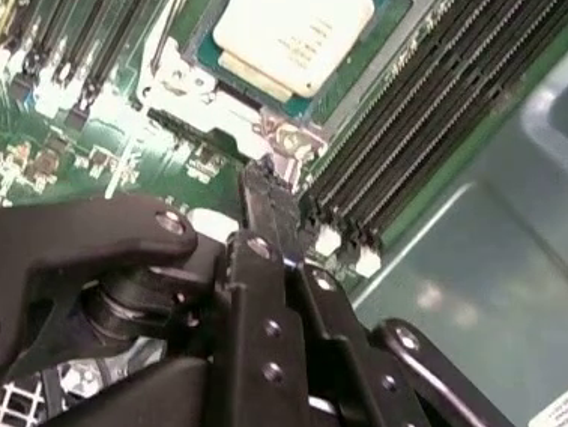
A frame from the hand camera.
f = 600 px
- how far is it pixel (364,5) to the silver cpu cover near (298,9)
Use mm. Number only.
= 22
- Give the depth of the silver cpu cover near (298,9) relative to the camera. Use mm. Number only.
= 196
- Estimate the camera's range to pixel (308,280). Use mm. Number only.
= 132
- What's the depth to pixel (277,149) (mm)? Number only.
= 223
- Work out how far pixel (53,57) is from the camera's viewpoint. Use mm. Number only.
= 194
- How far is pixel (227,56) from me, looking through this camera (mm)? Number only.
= 202
